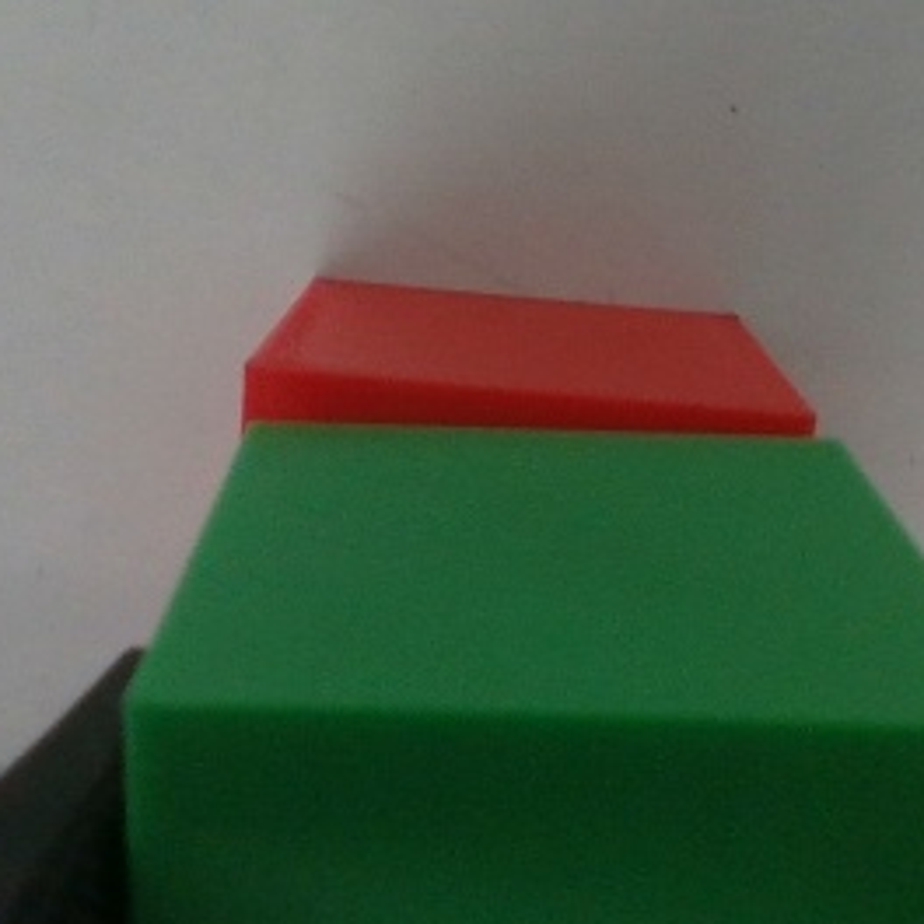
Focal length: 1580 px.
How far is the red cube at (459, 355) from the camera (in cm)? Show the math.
Real span ≈ 5.4 cm
Edge pixels: (257, 351), (775, 362)
Span in pixels = sqrt((775 - 257)^2 + (362 - 351)^2) = 518 px
Distance = focal length * real span / span in pixels = 1580 * 5.4 / 518 = 16.5 cm
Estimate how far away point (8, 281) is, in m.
0.184
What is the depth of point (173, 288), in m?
0.184
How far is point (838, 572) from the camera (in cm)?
11.5
